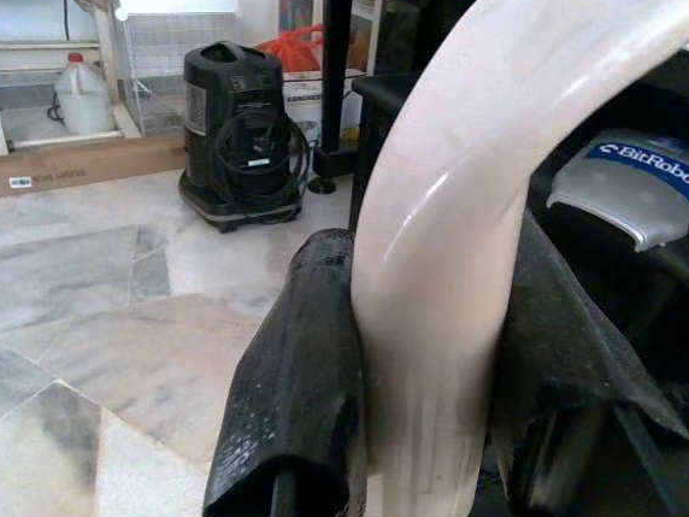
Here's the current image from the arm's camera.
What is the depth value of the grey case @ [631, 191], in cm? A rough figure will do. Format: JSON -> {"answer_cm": 61}
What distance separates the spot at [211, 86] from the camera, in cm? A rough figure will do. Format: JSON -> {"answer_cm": 110}
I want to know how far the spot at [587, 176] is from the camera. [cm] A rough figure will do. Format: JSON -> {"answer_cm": 63}
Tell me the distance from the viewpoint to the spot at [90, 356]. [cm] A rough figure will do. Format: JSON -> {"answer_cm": 92}
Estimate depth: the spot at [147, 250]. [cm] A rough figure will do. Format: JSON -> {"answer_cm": 117}
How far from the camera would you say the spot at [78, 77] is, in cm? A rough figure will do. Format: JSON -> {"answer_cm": 148}
